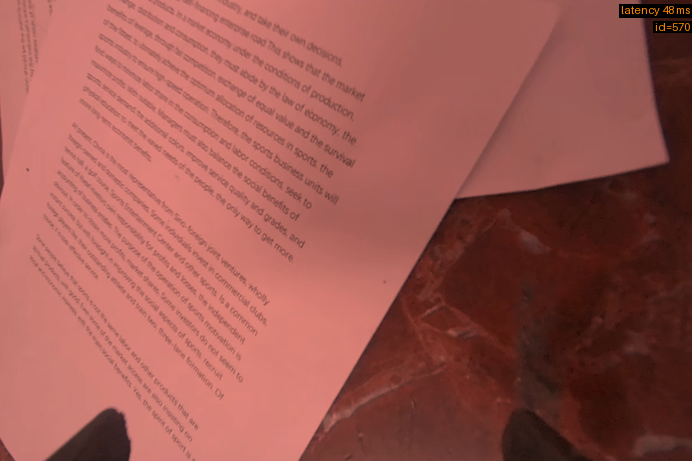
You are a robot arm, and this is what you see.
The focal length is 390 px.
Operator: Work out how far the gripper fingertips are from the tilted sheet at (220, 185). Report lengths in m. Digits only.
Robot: 0.093
